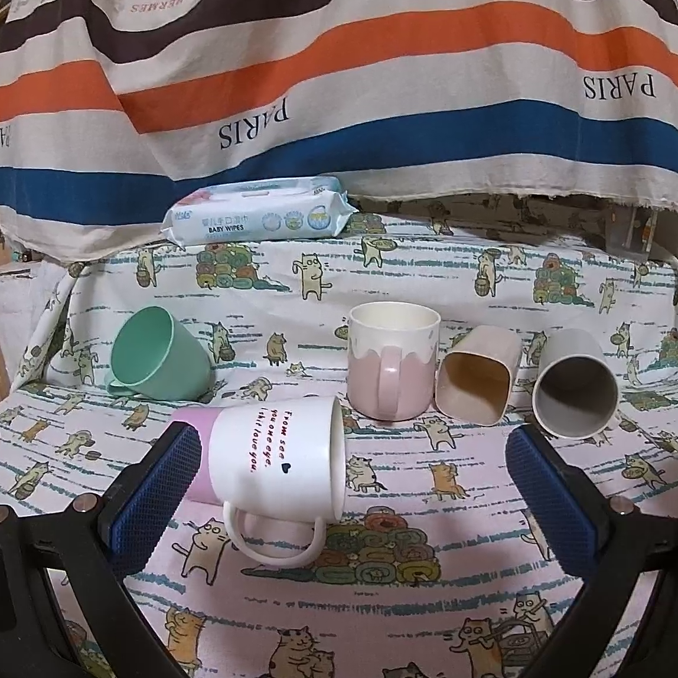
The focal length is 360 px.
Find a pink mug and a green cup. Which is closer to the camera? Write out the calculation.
Pink mug: at (393, 337), depth ~ 29.1 cm
Green cup: at (153, 348), depth ~ 35.8 cm
Comparison: 29.1 < 35.8
Answer: pink mug
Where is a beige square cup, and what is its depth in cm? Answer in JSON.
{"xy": [478, 369], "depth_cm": 36.9}
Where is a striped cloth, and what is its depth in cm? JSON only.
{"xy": [163, 62], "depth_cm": 31.9}
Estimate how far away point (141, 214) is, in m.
0.391
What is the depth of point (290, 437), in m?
0.183
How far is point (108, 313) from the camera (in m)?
0.387
